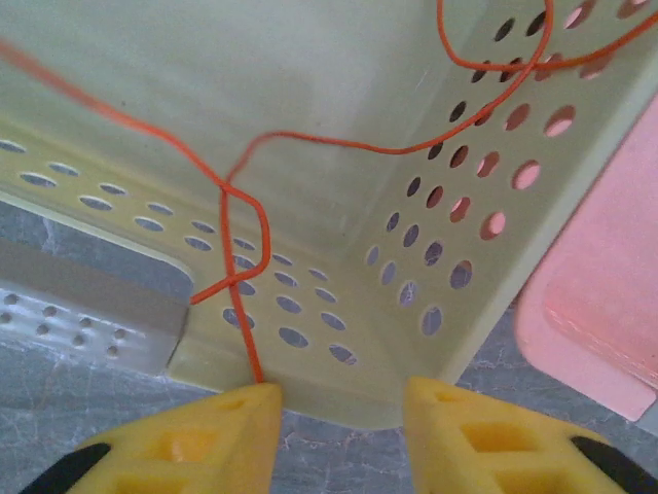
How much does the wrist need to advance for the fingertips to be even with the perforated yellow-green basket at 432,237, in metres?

0.042

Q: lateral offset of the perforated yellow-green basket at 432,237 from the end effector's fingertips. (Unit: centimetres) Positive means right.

+3.0

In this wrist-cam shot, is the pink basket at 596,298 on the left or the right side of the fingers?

right

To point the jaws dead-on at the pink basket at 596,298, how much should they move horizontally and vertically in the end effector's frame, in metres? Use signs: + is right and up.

+0.137, -0.045

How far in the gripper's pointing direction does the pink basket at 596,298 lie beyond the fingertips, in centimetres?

10.6

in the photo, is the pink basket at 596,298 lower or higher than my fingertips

higher

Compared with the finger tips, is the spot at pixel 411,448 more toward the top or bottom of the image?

bottom

